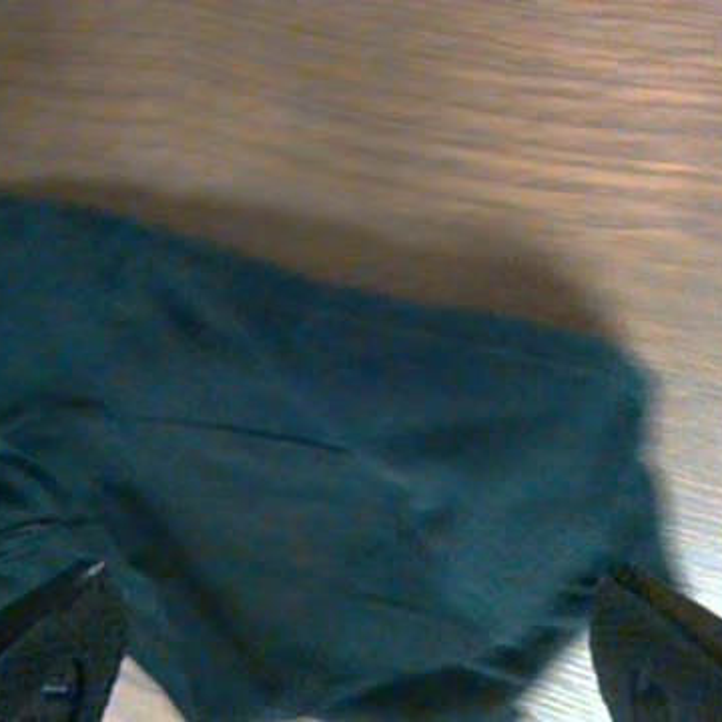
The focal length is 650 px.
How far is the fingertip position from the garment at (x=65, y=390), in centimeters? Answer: Approx. 14.3 centimetres
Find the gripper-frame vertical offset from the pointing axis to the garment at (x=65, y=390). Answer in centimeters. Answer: Down by 2.2 centimetres
